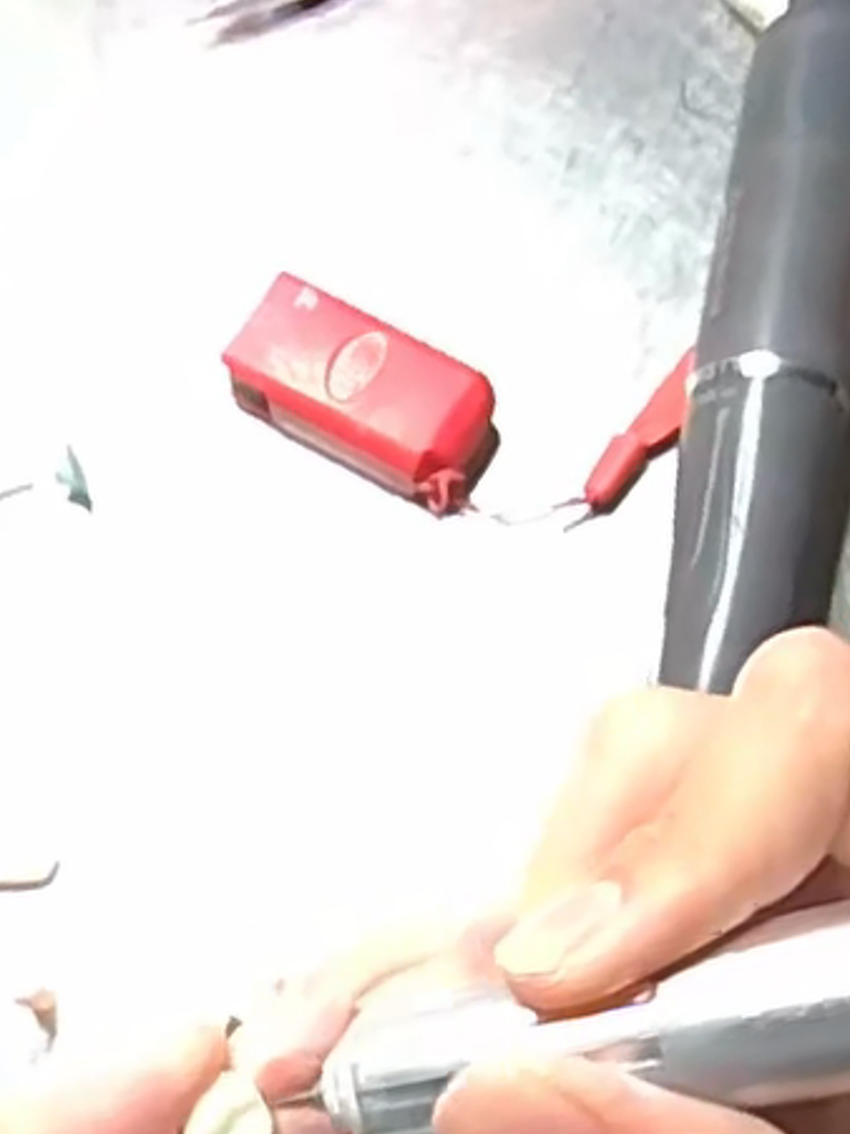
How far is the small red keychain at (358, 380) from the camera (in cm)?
26.0
